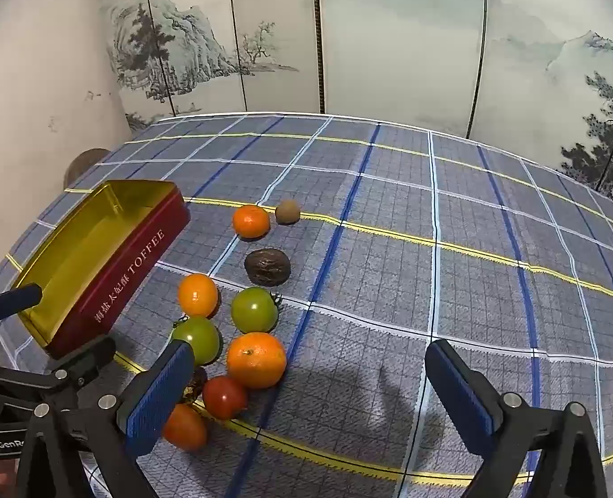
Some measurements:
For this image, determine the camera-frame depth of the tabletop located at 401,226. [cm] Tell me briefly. The camera is 28.7 centimeters from the tabletop located at 401,226.
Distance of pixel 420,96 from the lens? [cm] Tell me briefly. 70.6 centimeters, roughly.
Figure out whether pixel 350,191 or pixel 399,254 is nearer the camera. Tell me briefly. pixel 399,254
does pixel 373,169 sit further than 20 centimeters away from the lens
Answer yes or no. yes
